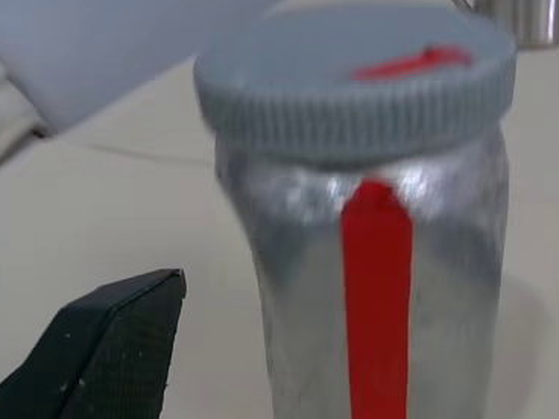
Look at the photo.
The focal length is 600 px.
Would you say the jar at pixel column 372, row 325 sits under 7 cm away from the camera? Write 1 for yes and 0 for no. 0
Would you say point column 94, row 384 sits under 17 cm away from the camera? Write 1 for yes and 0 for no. 1
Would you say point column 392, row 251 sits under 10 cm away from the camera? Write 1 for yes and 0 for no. 1
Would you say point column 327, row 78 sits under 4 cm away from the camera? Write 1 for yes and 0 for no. 0
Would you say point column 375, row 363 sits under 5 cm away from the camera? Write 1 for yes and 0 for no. 0
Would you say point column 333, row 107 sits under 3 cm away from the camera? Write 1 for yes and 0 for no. 0
